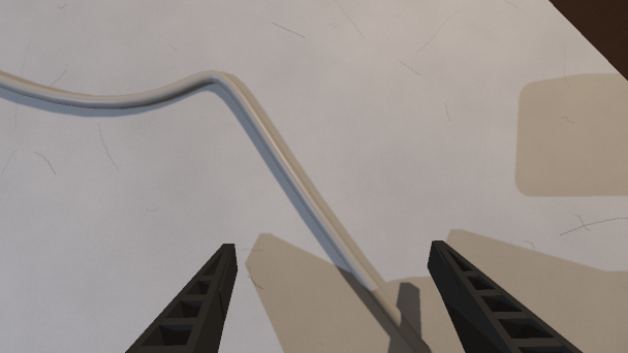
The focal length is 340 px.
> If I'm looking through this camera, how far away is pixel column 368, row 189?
approximately 0.135 meters
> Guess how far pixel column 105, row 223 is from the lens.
approximately 0.126 meters
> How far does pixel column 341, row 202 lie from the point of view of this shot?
approximately 0.133 meters
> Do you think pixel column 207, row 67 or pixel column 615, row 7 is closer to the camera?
pixel column 207, row 67
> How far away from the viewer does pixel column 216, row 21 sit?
approximately 0.149 meters
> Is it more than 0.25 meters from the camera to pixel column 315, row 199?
no
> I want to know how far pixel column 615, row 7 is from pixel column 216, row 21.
approximately 1.724 meters
